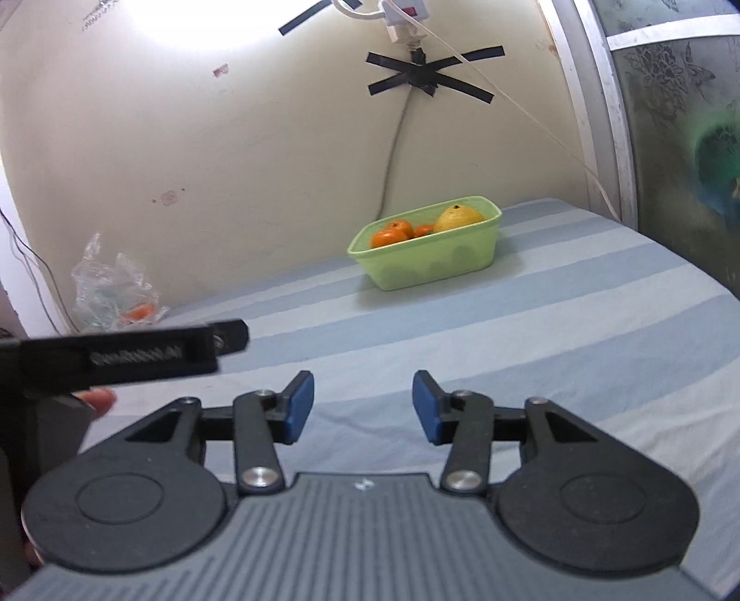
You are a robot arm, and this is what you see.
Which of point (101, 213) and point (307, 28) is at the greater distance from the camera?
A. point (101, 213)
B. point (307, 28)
A

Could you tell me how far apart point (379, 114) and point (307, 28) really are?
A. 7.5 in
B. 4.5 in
A

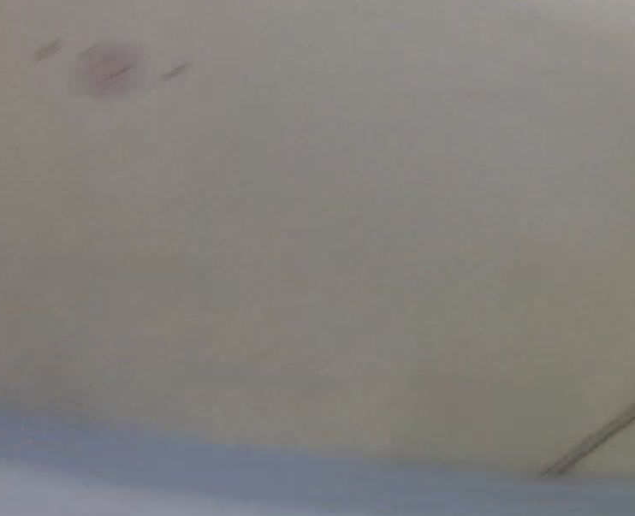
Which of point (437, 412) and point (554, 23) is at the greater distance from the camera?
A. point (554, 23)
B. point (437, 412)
B

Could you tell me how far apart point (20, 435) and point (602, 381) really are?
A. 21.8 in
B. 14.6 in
B

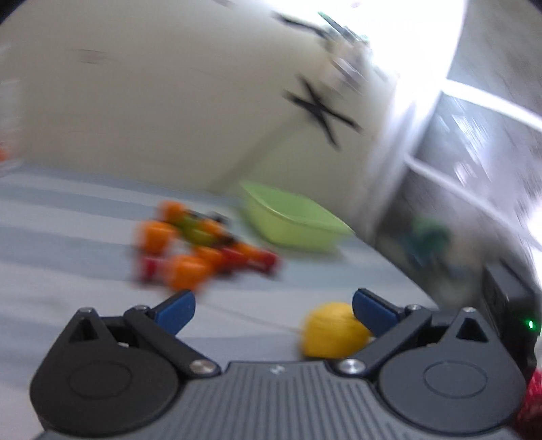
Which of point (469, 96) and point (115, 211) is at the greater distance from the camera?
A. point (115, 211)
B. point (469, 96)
B

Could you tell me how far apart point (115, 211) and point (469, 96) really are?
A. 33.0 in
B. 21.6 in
A

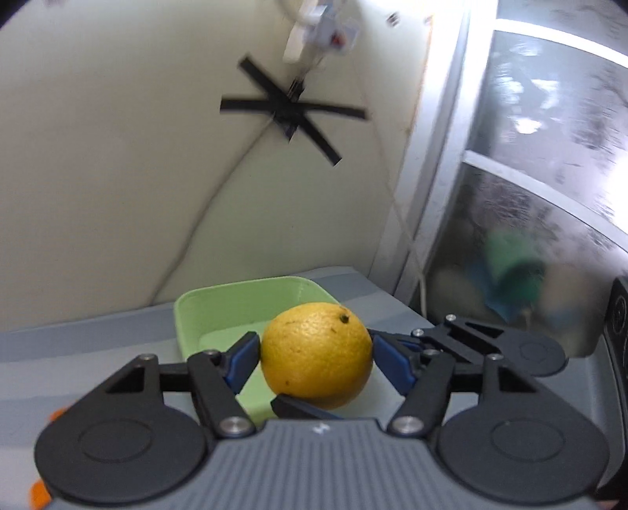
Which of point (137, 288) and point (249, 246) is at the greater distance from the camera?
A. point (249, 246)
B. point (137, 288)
A

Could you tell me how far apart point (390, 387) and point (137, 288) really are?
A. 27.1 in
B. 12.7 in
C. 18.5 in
B

